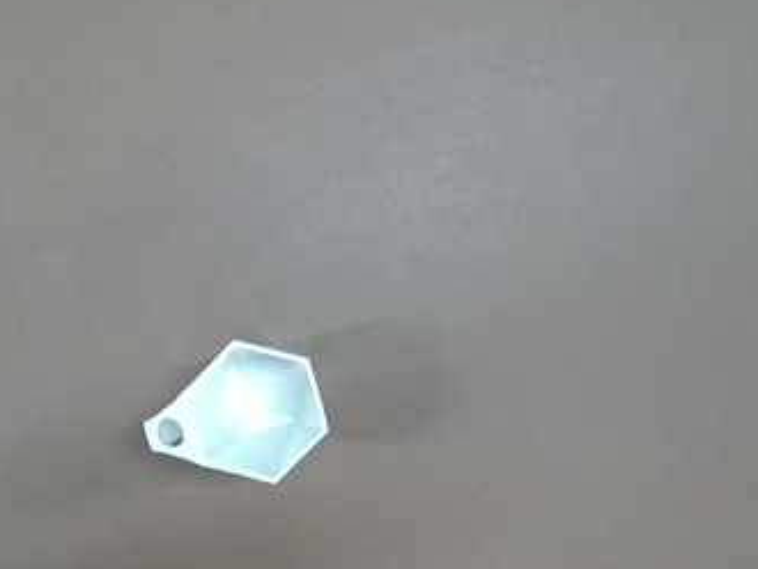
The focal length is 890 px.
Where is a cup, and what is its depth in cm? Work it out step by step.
Pixel: (242, 411)
Edge pixels: (200, 464), (308, 362)
Apparent size = sqrt((308 - 200)^2 + (464 - 362)^2) = 149 px
Physical size: about 9.9 cm
Distance = focal length * physical size / apparent size = 890 * 9.9 / 149 = 59.1 cm
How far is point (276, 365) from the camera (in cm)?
59.9
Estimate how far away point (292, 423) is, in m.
0.594
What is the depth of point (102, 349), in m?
0.602
